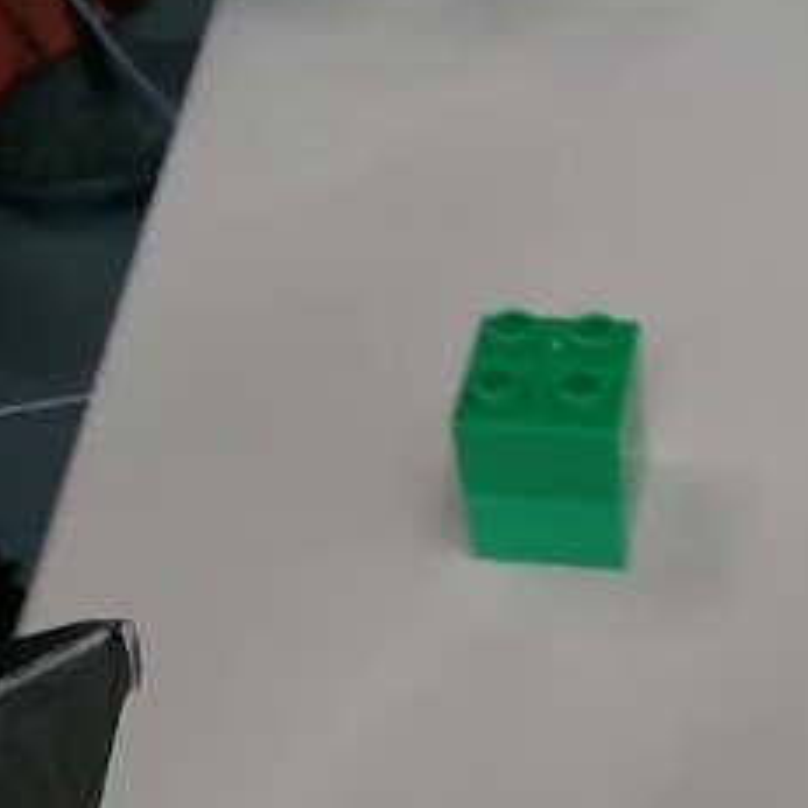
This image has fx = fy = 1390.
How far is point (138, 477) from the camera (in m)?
0.301
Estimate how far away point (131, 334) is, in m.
0.339
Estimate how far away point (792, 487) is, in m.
0.273
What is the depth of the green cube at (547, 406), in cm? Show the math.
Real span ≈ 4.5 cm
Edge pixels: (547, 320), (547, 561)
Span in pixels = 561 − 320 = 241 px
Depth = focal length × real span / span in pixels = 1390 × 4.5 / 241 = 26.0 cm
